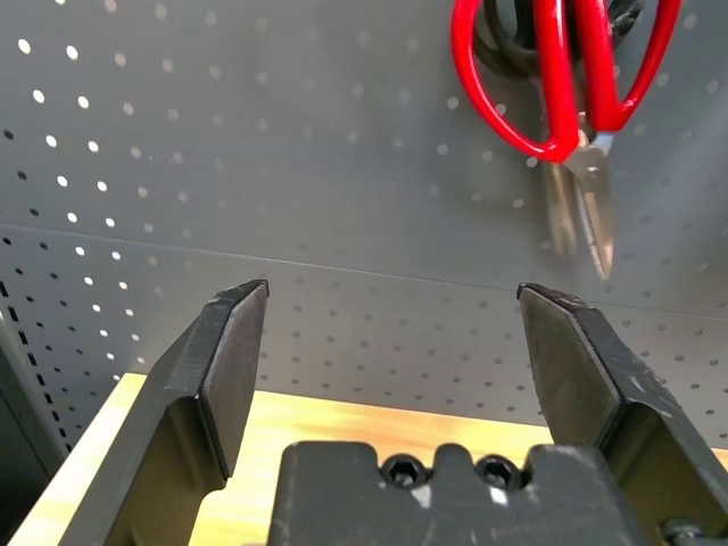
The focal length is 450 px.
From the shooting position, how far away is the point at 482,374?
327mm

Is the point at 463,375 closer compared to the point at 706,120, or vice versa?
the point at 706,120

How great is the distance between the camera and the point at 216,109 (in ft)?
0.772

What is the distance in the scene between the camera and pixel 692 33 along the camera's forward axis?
0.204 meters

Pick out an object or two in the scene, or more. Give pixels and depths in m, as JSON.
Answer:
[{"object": "scissors", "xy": [556, 84], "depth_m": 0.177}]

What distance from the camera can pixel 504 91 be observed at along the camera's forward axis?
0.729 ft

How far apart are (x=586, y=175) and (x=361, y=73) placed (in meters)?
0.120

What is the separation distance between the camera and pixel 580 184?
0.219 metres

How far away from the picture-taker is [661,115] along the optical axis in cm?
22.4

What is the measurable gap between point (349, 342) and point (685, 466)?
0.257 meters

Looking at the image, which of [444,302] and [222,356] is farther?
[444,302]

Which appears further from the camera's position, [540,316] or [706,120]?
[706,120]

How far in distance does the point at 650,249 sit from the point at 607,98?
0.411ft

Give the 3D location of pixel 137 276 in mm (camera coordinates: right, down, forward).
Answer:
(-149, 2, 297)

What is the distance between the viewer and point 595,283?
280 millimetres

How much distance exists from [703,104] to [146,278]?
1.089 ft

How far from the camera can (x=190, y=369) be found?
0.277 feet

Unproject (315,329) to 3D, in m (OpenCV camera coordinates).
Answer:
(-0.032, 0.038, 0.312)
